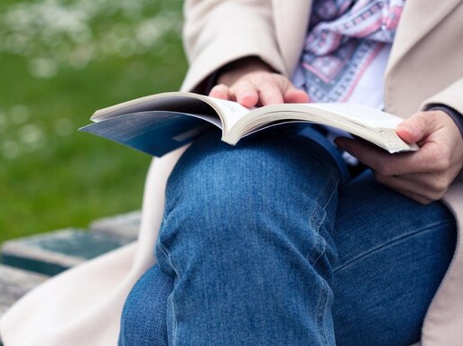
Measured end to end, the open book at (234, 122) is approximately 25.0 centimetres.
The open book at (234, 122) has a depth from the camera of 93.9 centimetres.
